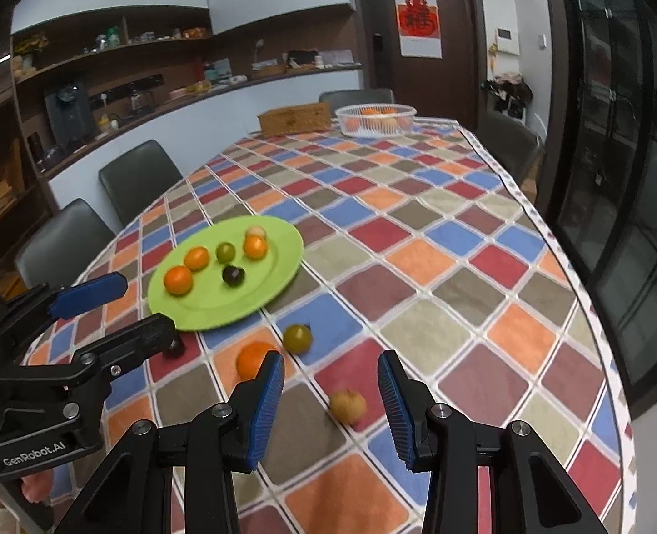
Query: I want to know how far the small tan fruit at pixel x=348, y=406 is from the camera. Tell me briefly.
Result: Close to 0.184 m.
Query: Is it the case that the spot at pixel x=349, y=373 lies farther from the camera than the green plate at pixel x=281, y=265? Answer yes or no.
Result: No
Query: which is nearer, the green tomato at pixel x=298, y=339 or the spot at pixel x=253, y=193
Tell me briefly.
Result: Closer: the green tomato at pixel x=298, y=339
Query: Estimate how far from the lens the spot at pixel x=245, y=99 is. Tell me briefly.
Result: Close to 1.769 m.
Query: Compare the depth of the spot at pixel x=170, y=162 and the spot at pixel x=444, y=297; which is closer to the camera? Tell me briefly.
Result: The nearer one is the spot at pixel x=444, y=297.
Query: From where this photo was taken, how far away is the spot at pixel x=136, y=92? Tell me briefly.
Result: Estimated at 1.183 m.
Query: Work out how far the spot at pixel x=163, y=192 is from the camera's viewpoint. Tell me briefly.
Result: Its depth is about 1.068 m.
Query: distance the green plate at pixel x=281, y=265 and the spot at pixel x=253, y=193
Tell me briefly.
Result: roughly 0.279 m
